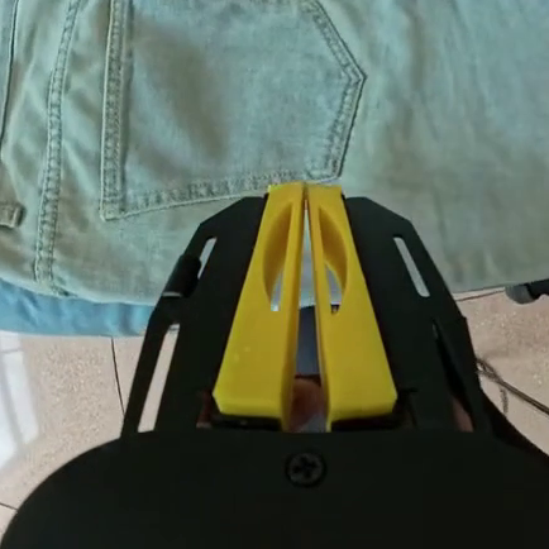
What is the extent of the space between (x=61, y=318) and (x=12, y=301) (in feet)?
0.18

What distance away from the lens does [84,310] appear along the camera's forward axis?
0.960 ft

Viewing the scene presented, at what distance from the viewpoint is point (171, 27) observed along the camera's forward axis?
245mm

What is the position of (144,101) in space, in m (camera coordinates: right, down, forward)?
(-0.104, -0.130, 0.247)

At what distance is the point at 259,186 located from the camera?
0.859ft

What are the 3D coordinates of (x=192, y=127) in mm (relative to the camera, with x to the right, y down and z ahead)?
(-65, -112, 257)

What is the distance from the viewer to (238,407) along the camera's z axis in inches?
2.70

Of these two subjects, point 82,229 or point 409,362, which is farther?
point 82,229

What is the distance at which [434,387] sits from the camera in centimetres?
6.7

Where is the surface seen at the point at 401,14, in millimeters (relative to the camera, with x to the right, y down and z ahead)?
(118, -238, 258)

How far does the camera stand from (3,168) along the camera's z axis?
24.4 centimetres

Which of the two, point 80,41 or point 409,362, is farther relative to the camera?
point 80,41

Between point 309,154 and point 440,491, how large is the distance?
25.1cm

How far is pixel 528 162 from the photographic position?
0.866 ft

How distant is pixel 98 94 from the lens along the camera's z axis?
0.24 m

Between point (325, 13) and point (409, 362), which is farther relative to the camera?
point (325, 13)

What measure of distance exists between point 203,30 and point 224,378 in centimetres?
29.1

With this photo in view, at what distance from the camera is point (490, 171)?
0.862 feet

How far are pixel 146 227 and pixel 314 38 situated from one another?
0.21 m

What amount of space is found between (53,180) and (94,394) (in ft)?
3.03

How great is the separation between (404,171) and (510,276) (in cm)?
13.4
